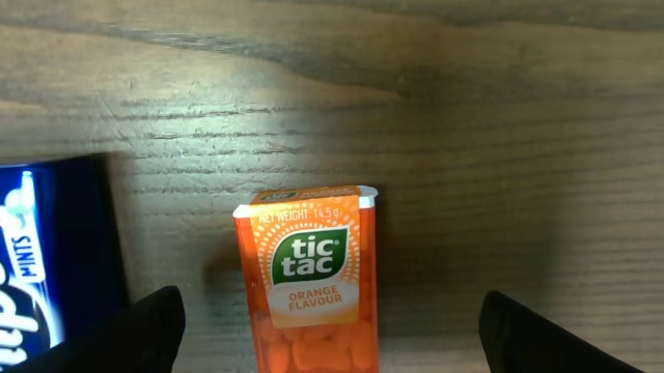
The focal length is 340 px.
Q: What planar nudge makes the fingers point straight at the orange candy box at (x=309, y=282)? Use a full sentence.
A: Before approaching the orange candy box at (x=309, y=282), the arm must first move 0.4 centimetres to the left and 1.3 centimetres up.
Q: sideways offset the blue mint pack at (x=42, y=259) vs gripper
Use a full sentence.
A: To be in line with the blue mint pack at (x=42, y=259), the fingertips should slide 7.0 centimetres to the left.
Q: Determine the vertical component, in the gripper camera image, of the blue mint pack at (x=42, y=259)'s offset from the gripper's pointing line. Use a full sentence.
A: The gripper-frame vertical offset from the gripper line to the blue mint pack at (x=42, y=259) comes out to 2.2 centimetres up.
